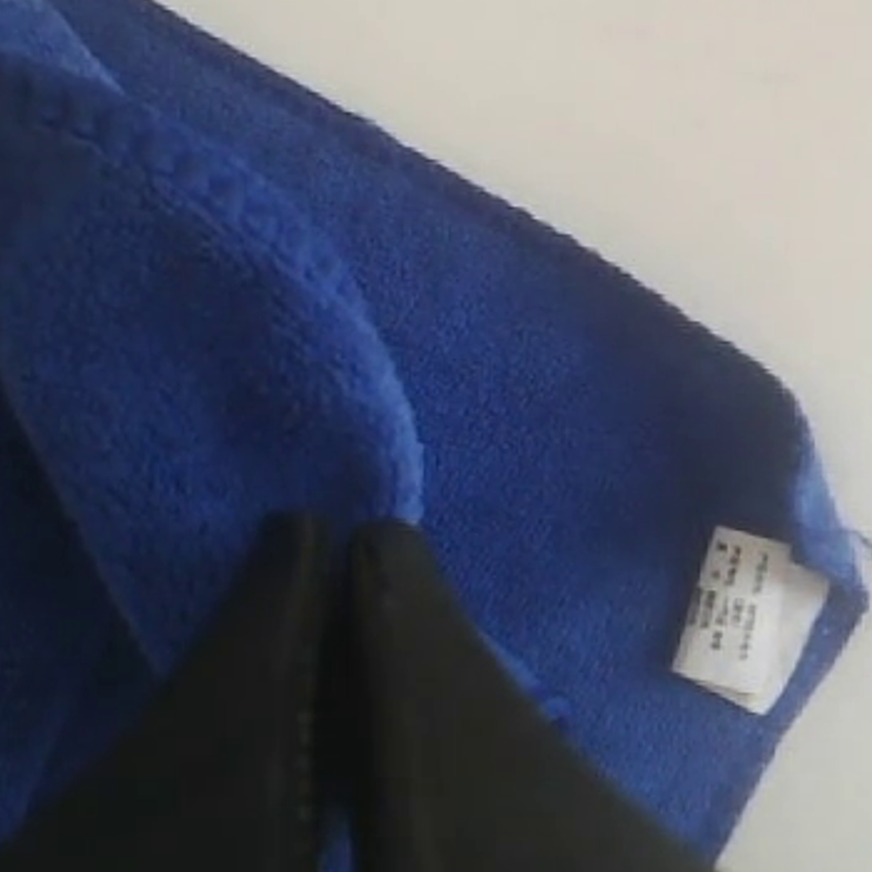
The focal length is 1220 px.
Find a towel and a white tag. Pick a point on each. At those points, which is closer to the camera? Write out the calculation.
Towel: pixel (165, 292), depth ≈ 13.0 cm
White tag: pixel (748, 614), depth ≈ 20.5 cm
Compare the depths: 13.0 < 20.5
Closer to the camera: towel
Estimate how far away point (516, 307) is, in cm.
21.4
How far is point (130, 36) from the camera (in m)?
0.23
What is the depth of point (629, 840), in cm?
6.8
